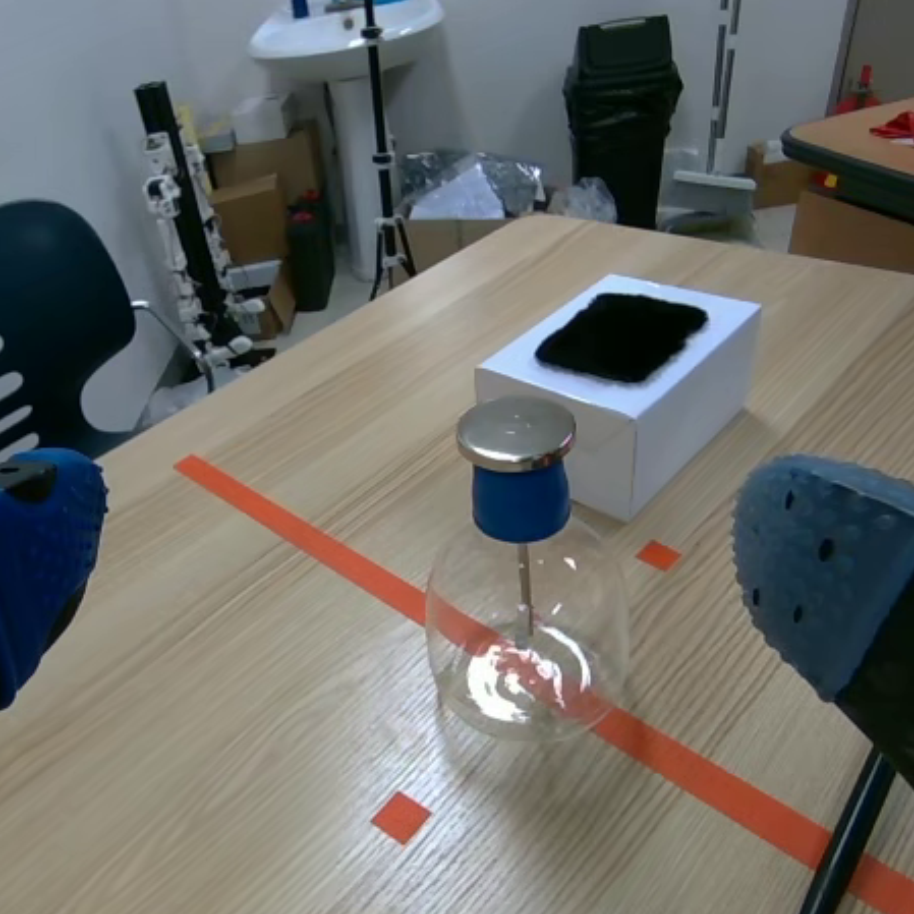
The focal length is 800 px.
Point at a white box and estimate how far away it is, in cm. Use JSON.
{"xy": [642, 430], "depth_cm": 45.5}
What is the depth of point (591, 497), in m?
0.50
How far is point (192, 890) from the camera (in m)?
0.35
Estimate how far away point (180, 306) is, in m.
2.05
